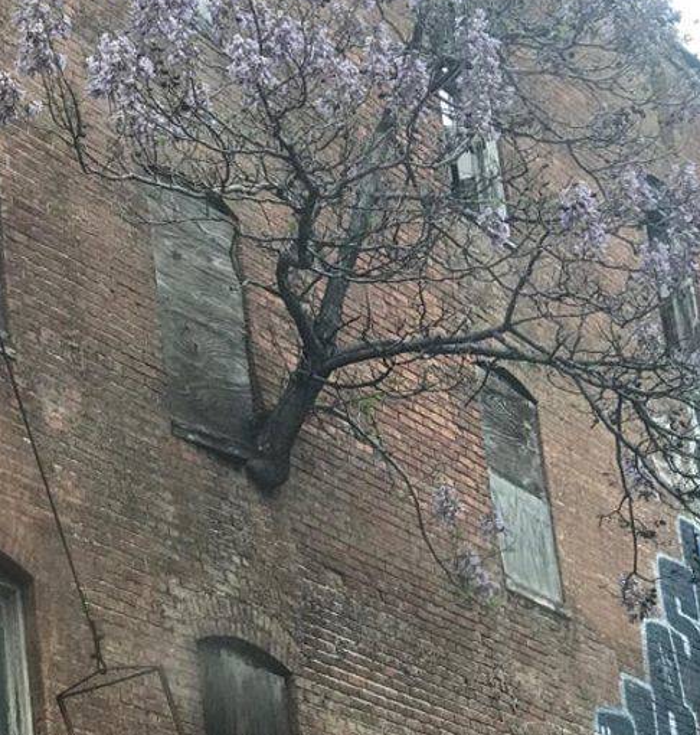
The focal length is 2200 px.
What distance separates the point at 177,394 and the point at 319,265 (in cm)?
184

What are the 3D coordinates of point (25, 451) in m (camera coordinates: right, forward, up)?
(-1.83, 12.38, -0.48)

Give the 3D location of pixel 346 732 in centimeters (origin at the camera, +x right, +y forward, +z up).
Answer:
(-2, 1425, -237)

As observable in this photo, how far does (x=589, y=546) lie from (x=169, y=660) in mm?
6297

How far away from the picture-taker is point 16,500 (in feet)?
39.9

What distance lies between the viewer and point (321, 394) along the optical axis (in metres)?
15.3

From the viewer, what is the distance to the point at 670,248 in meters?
16.0

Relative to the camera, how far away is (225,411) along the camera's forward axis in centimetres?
1429

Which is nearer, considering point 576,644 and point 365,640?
point 365,640

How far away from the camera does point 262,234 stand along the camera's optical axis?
15.3 m

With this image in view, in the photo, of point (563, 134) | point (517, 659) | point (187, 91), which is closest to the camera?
point (187, 91)

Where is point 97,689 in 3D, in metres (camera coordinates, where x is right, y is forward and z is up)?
(-1.39, 12.10, -1.78)

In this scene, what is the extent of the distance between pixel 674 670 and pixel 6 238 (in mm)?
8404

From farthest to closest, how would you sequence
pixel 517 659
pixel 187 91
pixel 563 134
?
pixel 563 134, pixel 517 659, pixel 187 91

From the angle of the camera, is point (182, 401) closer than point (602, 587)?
Yes

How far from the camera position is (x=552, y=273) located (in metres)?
18.9

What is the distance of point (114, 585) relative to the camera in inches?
497

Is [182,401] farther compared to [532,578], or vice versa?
[532,578]

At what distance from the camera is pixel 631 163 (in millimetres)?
16107

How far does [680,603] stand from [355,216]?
673cm

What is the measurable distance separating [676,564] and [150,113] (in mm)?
8429

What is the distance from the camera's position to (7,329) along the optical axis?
1271 centimetres

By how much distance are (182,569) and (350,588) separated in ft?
6.30
